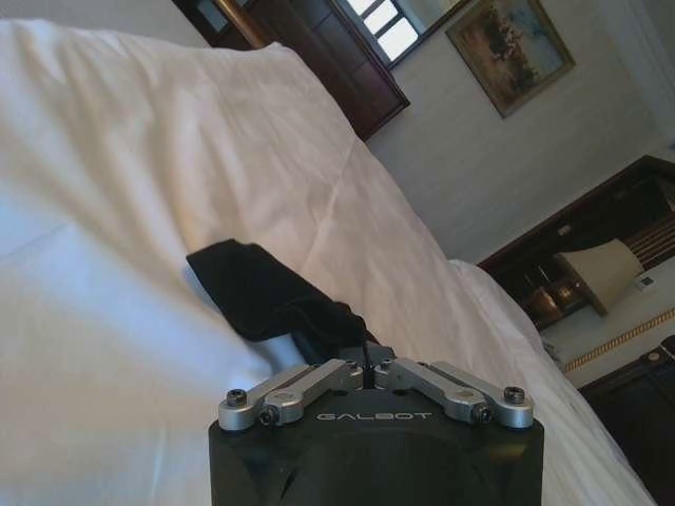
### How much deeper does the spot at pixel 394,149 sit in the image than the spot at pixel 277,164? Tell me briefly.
Estimated 2.88 metres.

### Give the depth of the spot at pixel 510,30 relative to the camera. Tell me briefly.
Close to 2.98 metres.

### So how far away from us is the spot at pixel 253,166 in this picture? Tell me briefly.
Estimated at 0.44 metres.

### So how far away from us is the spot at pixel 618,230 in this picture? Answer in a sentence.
It's about 3.25 metres away.

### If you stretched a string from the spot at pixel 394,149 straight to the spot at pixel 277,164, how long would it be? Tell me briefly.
About 3.03 metres.

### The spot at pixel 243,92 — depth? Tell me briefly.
Looks like 0.62 metres.

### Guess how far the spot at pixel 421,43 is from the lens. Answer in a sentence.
The camera is 3.04 metres from the spot at pixel 421,43.

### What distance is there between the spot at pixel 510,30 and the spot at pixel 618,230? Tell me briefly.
~1.74 metres

